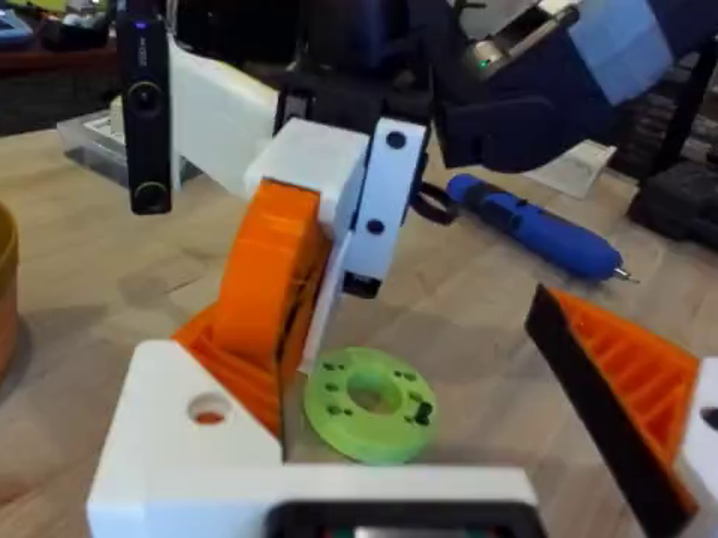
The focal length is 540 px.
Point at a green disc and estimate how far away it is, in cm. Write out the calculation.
Position in the image: (368, 396)
Edge pixels: (311, 377), (431, 437)
Size in pixels = sqrt((431 - 311)^2 + (437 - 377)^2) = 134 px
Real size ≈ 8.2 cm
Distance = focal length * real size / size in pixels = 540 * 8.2 / 134 = 33.0 cm
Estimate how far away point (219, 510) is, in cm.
6.7
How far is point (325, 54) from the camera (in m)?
0.22
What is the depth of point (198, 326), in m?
0.12
